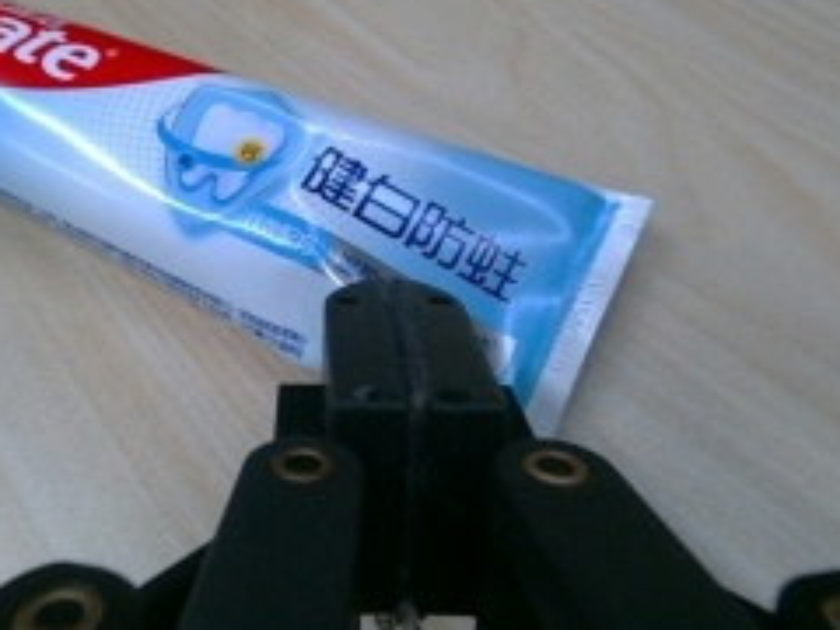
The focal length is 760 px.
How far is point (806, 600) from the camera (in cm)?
5.5
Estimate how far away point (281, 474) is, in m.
0.070
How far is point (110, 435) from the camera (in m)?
0.143
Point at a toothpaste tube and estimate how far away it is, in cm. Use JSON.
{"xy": [267, 201], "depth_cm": 13.7}
